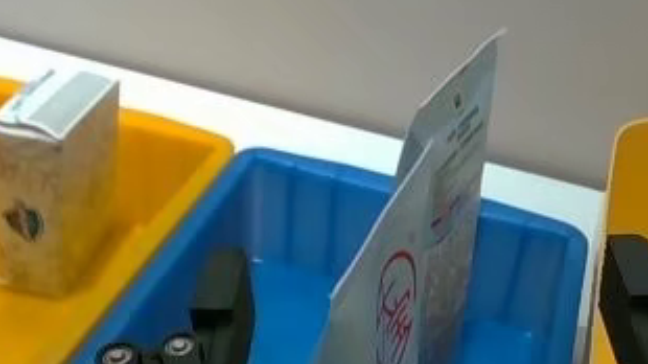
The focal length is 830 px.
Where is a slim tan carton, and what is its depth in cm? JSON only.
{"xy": [53, 187], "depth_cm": 33.7}
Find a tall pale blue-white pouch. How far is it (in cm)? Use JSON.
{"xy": [408, 281], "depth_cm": 23.2}
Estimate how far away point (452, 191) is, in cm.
28.2
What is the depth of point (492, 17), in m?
0.507
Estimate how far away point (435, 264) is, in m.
0.293
